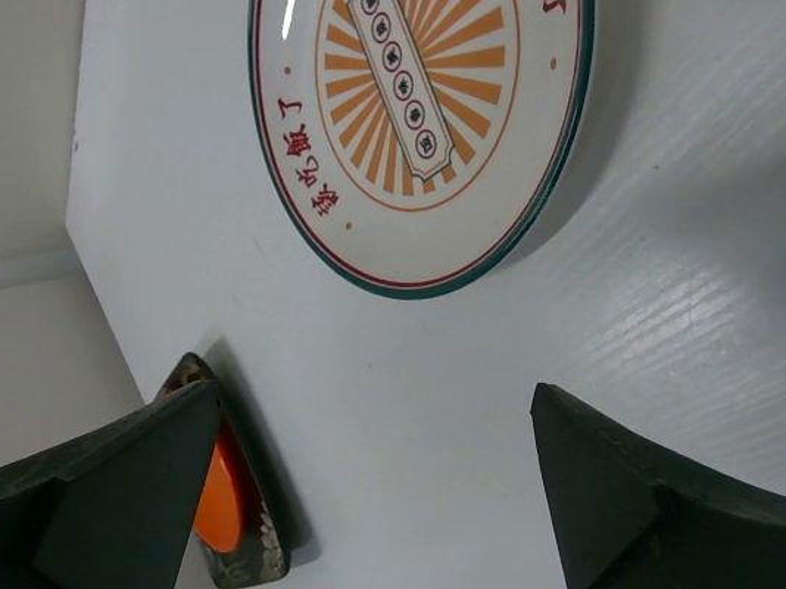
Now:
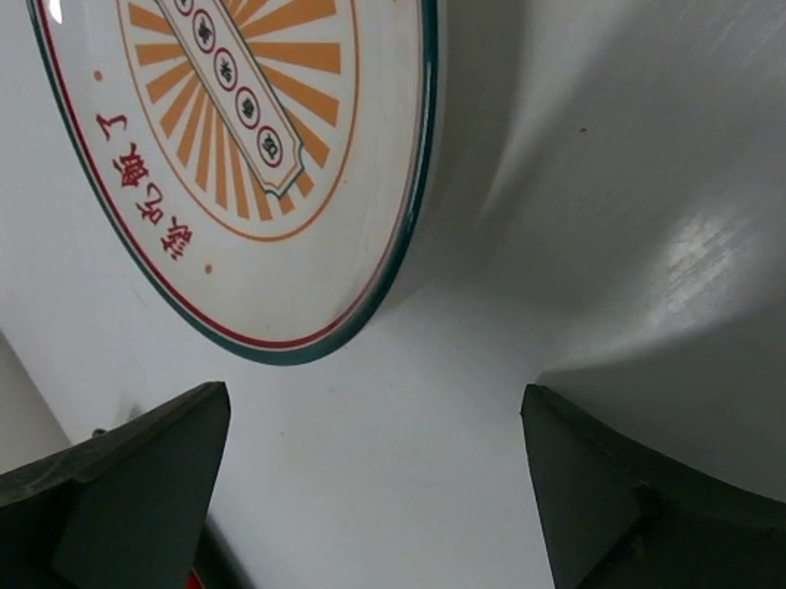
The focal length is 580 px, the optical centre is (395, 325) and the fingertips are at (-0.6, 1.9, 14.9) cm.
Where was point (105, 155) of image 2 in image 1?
[278, 129]
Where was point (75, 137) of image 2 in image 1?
[258, 111]
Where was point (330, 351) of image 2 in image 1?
[443, 293]
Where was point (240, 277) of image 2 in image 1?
[375, 234]
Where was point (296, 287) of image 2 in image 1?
[425, 246]
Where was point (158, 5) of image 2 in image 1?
[356, 31]
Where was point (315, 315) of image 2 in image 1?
[437, 266]
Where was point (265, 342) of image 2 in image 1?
[387, 281]
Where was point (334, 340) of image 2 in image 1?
[450, 286]
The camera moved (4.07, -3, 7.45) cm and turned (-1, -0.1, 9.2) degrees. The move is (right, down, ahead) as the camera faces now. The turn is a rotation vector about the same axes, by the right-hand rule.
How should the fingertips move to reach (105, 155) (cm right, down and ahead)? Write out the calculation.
In image 1: (278, 129)
Lens distortion: small
Without the rotation = (278, 129) rotated by (1, 0.1, -9.2) degrees = (248, 139)
Parallax in x = 248 − 105 = 143 px
Pixels from centre = 248 − 395 = -147 px
Depth = (focal length × move right − pixels from centre × move ahead) ÷ parallax = (580 × 4.07 − (-147) × 7.45) ÷ 143 = (2360.6 − (-1095.15)) ÷ 143 = 3455.75 ÷ 143 = 24.2 cm
Right of the camera ≈ -12.3 cm
Down from the camera ≈ -7.2 cm
From the fingertips = (right, down, depth) − fingertips = (-12.3, -7.2, 24.2) − (-0.6, 1.9, 14.9) = (-11.7, -9.1, 9.3) cm
Is that point where the fingertips would close? no
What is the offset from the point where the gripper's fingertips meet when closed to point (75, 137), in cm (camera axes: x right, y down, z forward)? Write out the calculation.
In image 1: (258, 111)
Lens distortion: small
Without the rotation = (258, 111) rotated by (1, 0.1, -9.2) degrees = (225, 124)
Parallax in x = 225 − 75 = 150 px
Pixels from centre = 225 − 395 = -170 px
Depth = (focal length × move right − pixels from centre × move ahead) ÷ parallax = (580 × 4.07 − (-170) × 7.45) ÷ 150 = (2360.6 − (-1266.5)) ÷ 150 = 3627.1 ÷ 150 = 24.2 cm
Right of the camera ≈ -13.5 cm
Down from the camera ≈ -7.9 cm
From the fingertips = (right, down, depth) − fingertips = (-13.5, -7.9, 24.2) − (-0.6, 1.9, 14.9) = (-12.9, -9.8, 9.3) cm
Is that point where the fingertips would close? no
